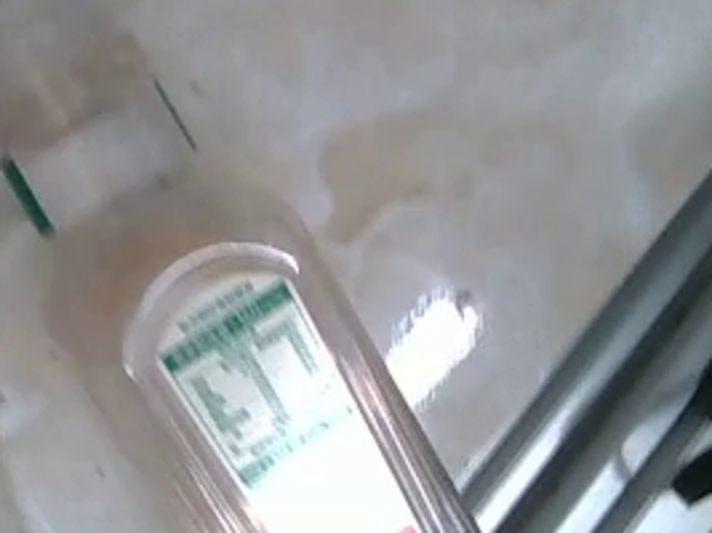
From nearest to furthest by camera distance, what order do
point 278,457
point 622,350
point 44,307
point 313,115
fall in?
point 278,457
point 44,307
point 313,115
point 622,350

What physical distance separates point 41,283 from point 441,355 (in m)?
0.106

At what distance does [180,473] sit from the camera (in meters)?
0.207

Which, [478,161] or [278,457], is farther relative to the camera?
[478,161]

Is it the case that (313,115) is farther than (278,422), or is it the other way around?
(313,115)

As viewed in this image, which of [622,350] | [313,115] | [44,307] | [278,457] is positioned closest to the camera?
[278,457]

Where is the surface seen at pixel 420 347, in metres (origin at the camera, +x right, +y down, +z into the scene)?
(0.016, 0.021, 0.283)

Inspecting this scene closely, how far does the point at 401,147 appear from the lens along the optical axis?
28.1 cm

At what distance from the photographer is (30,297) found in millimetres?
249

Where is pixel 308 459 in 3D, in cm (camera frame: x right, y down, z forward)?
(-1.0, 3.9, 21.2)

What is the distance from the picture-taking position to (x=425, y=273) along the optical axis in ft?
0.929

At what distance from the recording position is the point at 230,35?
26.6cm

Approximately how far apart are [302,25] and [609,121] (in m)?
0.091

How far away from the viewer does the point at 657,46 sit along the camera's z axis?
1.008ft

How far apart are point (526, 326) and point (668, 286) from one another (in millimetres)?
45

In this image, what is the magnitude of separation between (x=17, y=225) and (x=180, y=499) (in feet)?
0.271

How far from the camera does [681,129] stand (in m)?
0.309

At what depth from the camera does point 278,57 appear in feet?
0.886

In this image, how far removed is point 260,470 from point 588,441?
0.403 ft

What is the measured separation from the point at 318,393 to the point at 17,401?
82mm

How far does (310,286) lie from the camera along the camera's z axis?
0.216m

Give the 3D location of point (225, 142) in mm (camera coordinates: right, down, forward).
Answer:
(-34, -32, 265)
